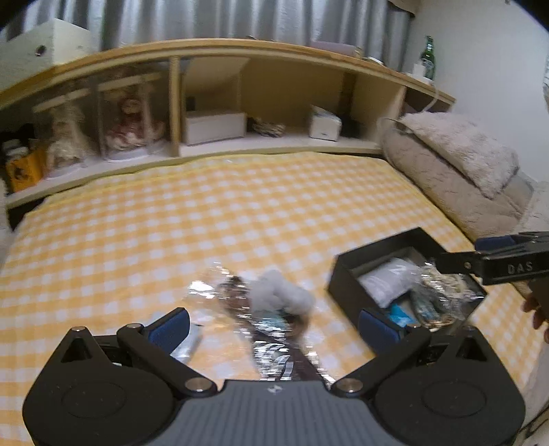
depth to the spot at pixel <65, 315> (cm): 25
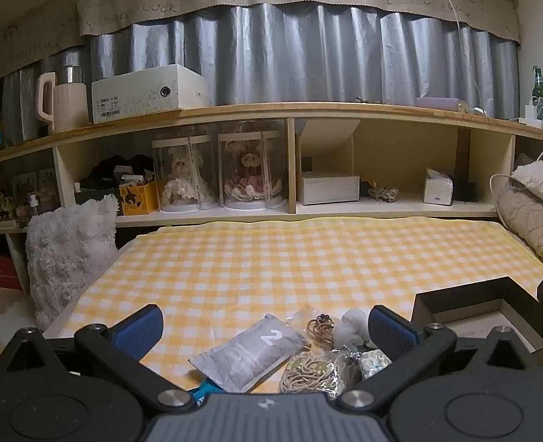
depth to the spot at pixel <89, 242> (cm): 72
